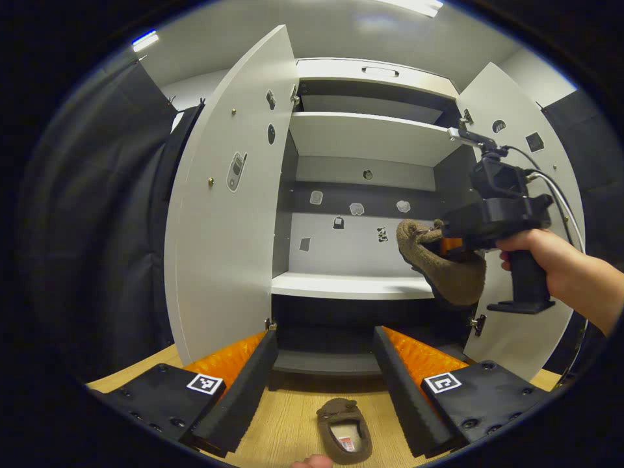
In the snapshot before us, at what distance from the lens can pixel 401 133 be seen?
48.4 cm

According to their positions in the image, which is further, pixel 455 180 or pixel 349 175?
pixel 349 175

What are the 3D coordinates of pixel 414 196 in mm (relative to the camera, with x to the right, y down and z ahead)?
(351, -148, 643)

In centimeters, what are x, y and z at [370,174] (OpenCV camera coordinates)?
(19.6, -23.2, 66.4)

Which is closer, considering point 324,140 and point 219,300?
point 219,300

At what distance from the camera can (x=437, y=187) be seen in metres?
0.61

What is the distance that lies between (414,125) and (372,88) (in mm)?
220

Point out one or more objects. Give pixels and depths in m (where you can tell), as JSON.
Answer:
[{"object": "shoe cabinet", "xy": [359, 194], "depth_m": 0.665}, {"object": "wooden floor", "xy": [280, 423]}]

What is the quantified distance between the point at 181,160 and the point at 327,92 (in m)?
0.63

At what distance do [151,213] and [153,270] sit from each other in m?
0.28

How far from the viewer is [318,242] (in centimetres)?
67.7

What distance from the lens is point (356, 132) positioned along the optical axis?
0.52 m

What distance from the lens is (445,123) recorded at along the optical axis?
0.49m

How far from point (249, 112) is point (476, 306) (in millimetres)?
615

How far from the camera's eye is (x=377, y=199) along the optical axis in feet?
2.16

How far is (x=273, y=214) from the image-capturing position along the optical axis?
0.41 m

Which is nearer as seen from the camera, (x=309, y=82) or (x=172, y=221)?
(x=172, y=221)

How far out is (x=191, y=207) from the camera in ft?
0.49
